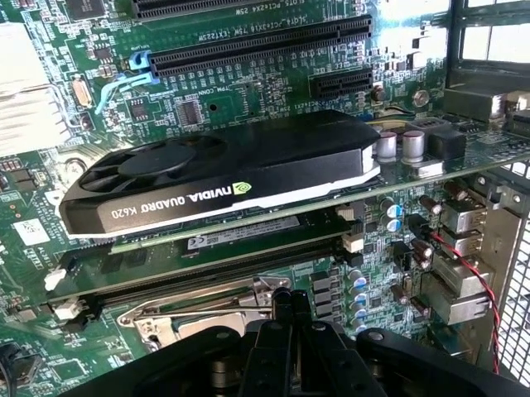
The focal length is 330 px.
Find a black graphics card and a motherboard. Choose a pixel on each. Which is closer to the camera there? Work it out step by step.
Black graphics card: pixel (271, 163), depth ≈ 8.5 cm
Motherboard: pixel (103, 76), depth ≈ 13.0 cm
Comparison: 8.5 < 13.0
Answer: black graphics card
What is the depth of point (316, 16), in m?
0.133
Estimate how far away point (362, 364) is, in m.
0.080
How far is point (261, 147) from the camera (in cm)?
9.7
